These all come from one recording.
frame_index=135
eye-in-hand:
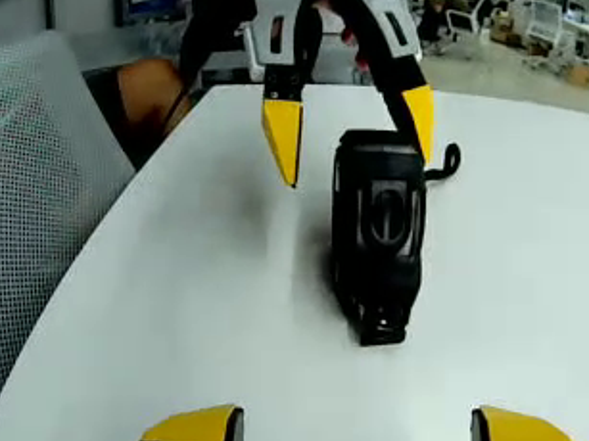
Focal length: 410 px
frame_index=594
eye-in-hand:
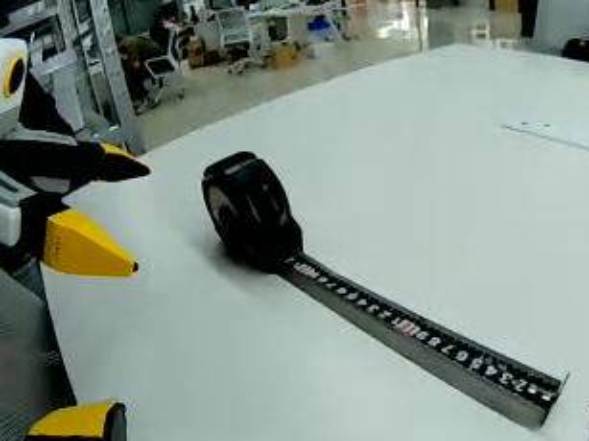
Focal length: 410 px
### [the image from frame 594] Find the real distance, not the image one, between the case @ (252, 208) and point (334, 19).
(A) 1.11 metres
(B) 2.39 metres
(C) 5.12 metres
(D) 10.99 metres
(C) 5.12 metres

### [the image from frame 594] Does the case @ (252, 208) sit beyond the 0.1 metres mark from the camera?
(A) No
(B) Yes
(B) Yes

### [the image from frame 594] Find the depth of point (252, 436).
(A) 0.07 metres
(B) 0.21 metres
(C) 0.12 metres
(B) 0.21 metres

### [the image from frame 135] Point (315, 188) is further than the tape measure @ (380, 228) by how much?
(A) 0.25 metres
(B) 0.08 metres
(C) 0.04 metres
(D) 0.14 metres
(D) 0.14 metres

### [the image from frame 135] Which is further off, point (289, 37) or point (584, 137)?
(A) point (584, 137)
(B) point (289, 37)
(A) point (584, 137)

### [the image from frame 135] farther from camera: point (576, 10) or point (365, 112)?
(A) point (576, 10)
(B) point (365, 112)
(A) point (576, 10)

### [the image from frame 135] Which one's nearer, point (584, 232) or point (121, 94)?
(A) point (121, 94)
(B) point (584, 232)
(B) point (584, 232)

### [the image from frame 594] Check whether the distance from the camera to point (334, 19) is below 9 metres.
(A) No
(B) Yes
(B) Yes

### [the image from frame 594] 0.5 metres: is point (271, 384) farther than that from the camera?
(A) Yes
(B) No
(B) No

